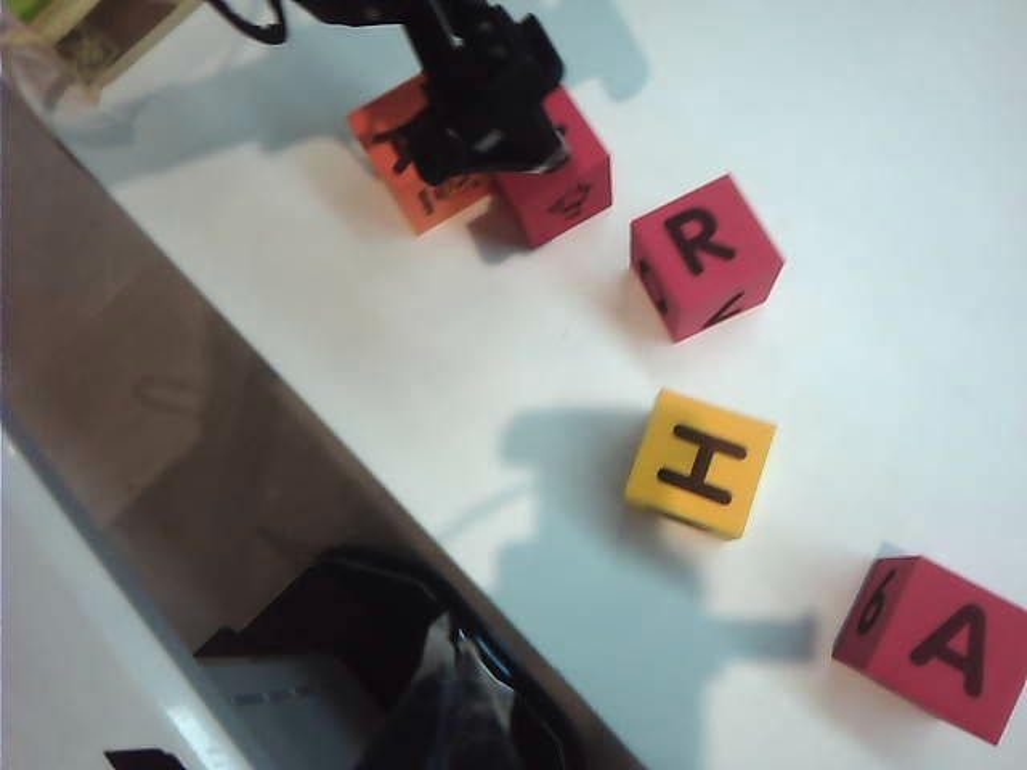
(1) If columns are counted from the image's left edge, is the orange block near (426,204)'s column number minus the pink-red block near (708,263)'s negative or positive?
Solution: negative
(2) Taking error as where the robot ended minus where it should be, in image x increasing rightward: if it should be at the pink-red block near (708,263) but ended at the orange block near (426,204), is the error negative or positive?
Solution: negative
